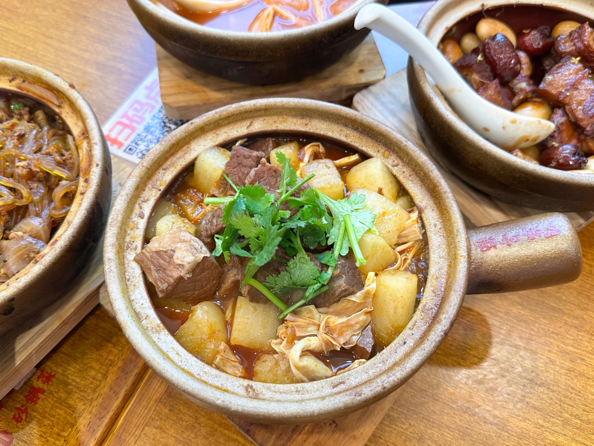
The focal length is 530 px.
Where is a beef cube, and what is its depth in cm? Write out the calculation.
Location: (180, 267)
Edge pixels: (148, 244), (215, 291)
Size in the image = √((215 − 148)² + (291 − 244)²) = 82 px
Actual size ≈ 4.2 cm
Depth = focal length × actual size / size in the image = 530 × 4.2 / 82 = 27.1 cm
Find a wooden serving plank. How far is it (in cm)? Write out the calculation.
Location: (223, 92)
Edge pixels: (162, 92), (385, 72)
Size in the image = √((385 − 162)² + (92 − 72)²) = 224 px
Actual size ≈ 16.5 cm
Depth = focal length × actual size / size in the image = 530 × 16.5 / 224 = 39.0 cm
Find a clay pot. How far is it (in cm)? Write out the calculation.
Location: (435, 309)
Edge pixels: (107, 266), (577, 256)
Size in the image = √((577 − 107)² + (266 − 256)²) = 470 px
Actual size ≈ 23.8 cm
Depth = focal length × actual size / size in the image = 530 × 23.8 / 470 = 26.8 cm
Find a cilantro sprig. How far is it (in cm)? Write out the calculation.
Location: (288, 234)
Edge pixels: (214, 236), (371, 228)
Size in the image = √((371 − 214)² + (236 − 228)²) = 157 px
Actual size ≈ 8.0 cm
Depth = focal length × actual size / size in the image = 530 × 8.0 / 157 = 27.0 cm
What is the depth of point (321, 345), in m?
0.264
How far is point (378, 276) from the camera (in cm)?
28.3
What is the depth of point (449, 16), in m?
0.355
